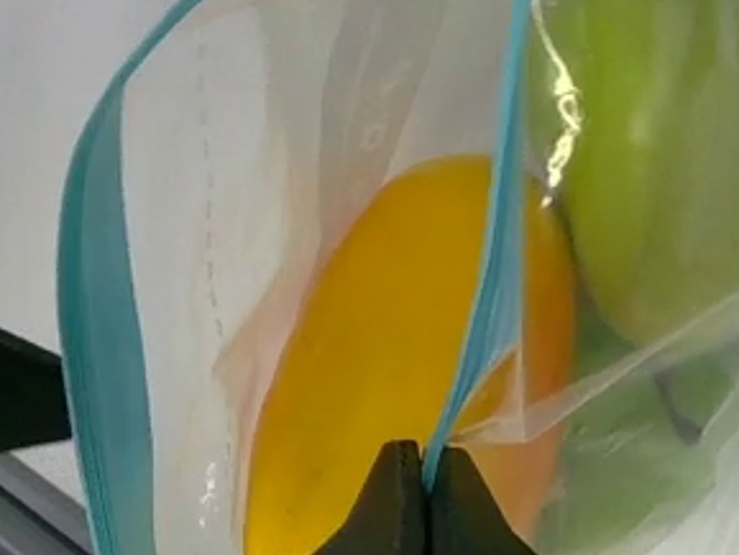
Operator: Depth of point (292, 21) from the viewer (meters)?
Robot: The depth is 0.348 meters.
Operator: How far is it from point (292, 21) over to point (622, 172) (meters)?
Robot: Estimated: 0.159 meters.
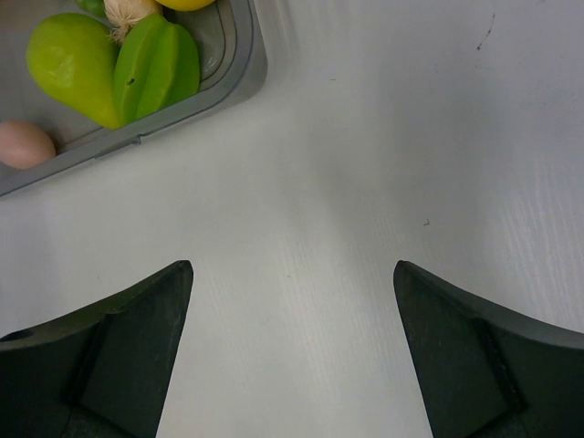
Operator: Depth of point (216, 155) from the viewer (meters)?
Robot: The depth is 0.308 meters.
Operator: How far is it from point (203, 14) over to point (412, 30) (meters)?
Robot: Estimated: 0.171 meters.
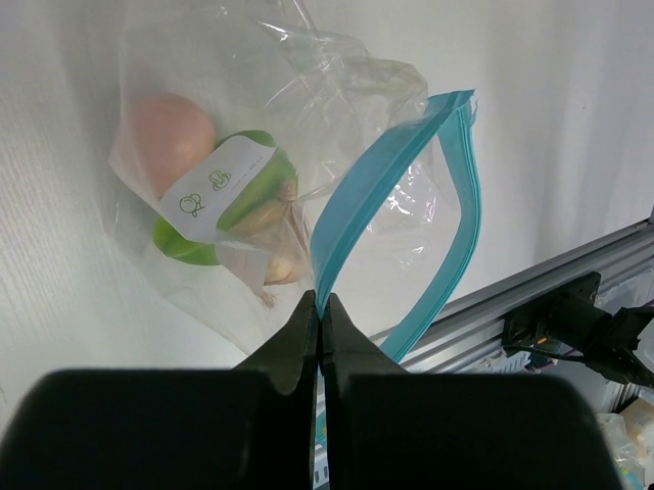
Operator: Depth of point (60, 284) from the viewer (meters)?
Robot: The depth is 0.243 meters.
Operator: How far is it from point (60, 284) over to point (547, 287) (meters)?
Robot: Estimated: 0.541 meters.
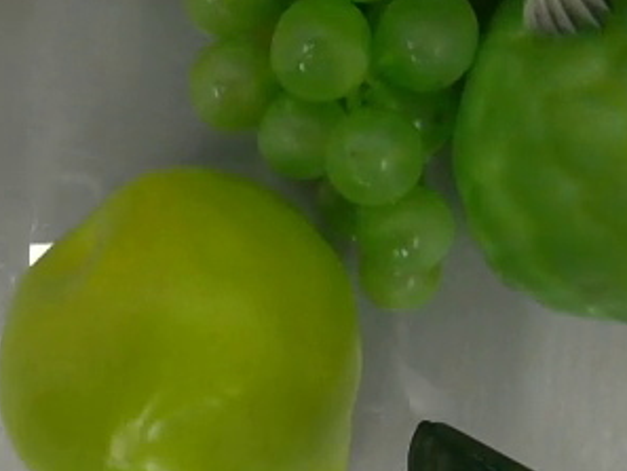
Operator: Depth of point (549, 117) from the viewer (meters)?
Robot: The depth is 0.143 meters.
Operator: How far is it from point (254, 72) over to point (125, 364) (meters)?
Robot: Estimated: 0.063 meters.
